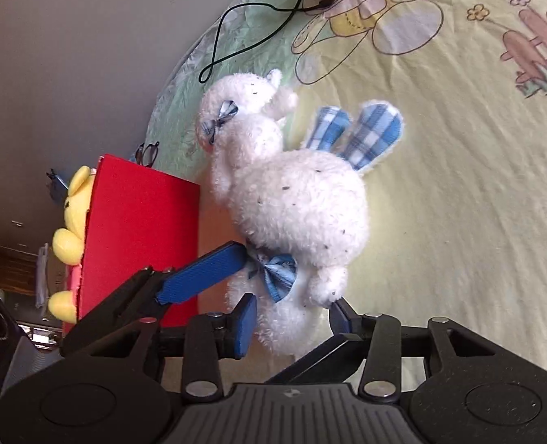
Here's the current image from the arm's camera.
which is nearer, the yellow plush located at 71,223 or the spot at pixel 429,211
spot at pixel 429,211
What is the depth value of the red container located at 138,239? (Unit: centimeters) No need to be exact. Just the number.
30
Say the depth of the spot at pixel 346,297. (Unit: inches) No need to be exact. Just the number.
7
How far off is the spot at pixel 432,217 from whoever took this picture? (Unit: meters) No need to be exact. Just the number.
0.15
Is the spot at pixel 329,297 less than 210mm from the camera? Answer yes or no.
Yes.
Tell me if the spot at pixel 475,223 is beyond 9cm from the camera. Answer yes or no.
Yes.
